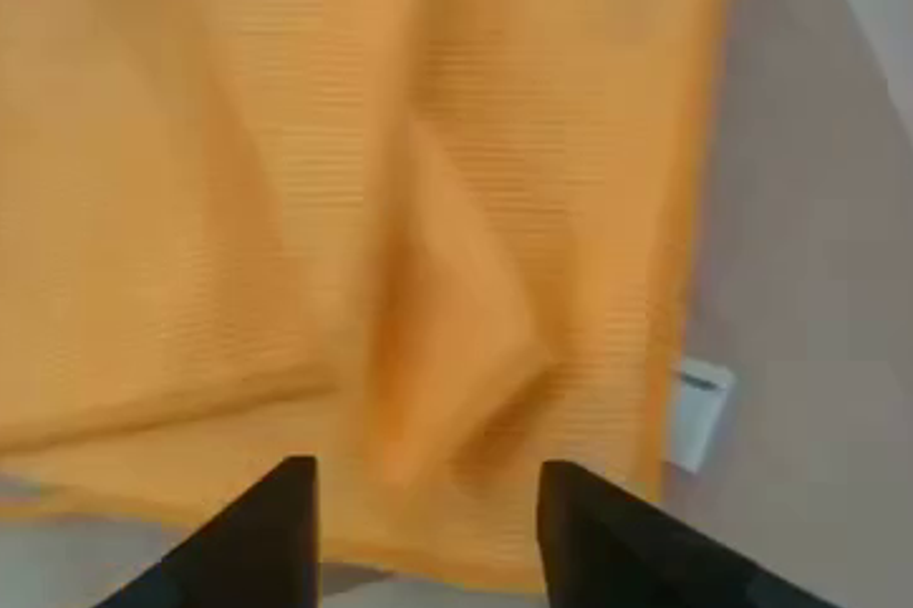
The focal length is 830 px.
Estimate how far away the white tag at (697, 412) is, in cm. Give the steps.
True size: about 2.1 cm
Edges: (683, 472), (710, 365)
Apparent size = sqrt((710 - 683)^2 + (472 - 365)^2) = 110 px
Distance from the camera = focal length * true size / apparent size = 830 * 2.1 / 110 = 15.8 cm
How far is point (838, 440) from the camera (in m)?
0.151
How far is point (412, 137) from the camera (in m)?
0.155
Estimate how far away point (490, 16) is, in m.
0.159
